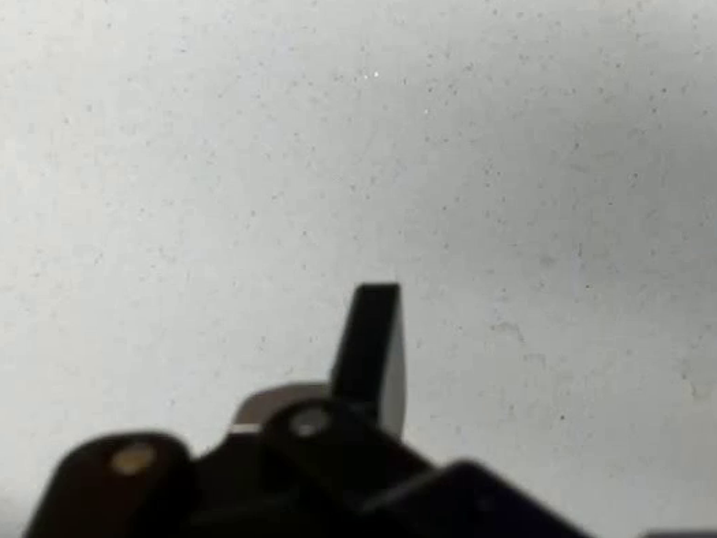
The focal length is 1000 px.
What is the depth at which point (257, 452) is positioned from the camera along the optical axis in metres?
0.120

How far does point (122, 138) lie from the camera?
714mm

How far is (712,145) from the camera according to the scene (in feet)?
2.089

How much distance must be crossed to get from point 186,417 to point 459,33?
36.9cm

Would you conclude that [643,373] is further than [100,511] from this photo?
Yes

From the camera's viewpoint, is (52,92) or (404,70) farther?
(52,92)

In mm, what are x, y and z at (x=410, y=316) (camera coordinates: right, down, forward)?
(39, 34, 730)

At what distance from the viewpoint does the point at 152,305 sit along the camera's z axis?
76.5 centimetres

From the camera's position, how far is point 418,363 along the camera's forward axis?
0.745m

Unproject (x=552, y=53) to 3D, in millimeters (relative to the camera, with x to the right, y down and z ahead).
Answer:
(126, -140, 632)

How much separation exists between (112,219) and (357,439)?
655 mm

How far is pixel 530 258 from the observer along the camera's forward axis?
0.694m

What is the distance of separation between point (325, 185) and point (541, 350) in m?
0.197

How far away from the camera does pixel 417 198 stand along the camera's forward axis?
691mm

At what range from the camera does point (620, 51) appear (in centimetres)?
62.3

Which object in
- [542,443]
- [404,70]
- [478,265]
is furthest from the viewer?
[542,443]

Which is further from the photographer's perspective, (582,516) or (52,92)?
(582,516)

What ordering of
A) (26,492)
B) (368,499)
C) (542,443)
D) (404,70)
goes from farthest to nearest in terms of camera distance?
(26,492) → (542,443) → (404,70) → (368,499)

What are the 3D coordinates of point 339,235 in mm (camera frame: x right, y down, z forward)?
(-12, -24, 713)

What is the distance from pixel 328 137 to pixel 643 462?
34.0 cm

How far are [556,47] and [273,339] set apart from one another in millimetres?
301

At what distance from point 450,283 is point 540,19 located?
199 millimetres

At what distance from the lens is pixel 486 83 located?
2.126 ft
